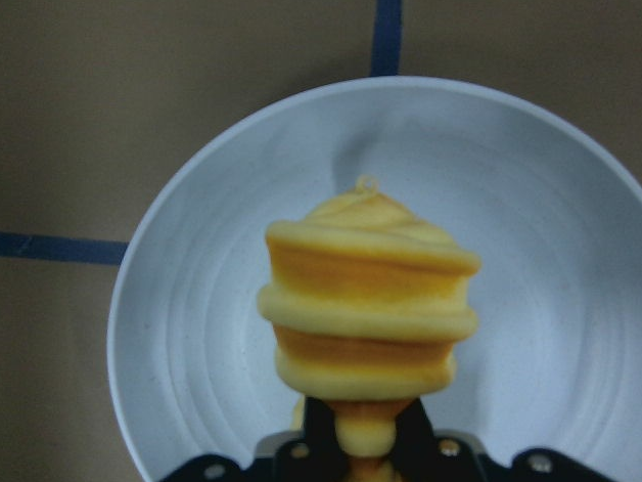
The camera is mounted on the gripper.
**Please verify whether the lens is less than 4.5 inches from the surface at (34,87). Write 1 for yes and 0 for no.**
0

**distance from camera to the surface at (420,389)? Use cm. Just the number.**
12.4

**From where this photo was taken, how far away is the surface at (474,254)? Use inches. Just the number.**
6.8

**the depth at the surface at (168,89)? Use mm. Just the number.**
179

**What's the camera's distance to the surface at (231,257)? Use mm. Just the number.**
184

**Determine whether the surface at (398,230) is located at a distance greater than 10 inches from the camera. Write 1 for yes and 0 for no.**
0

